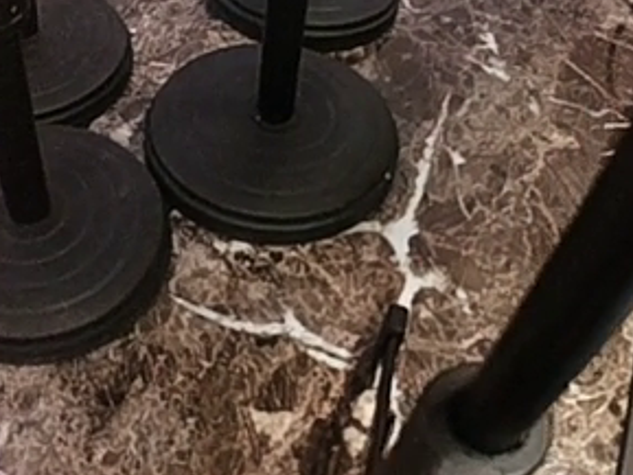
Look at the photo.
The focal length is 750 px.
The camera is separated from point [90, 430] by 24.7 cm.
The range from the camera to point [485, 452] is 9.8 cm.
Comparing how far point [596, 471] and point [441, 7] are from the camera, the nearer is point [596, 471].
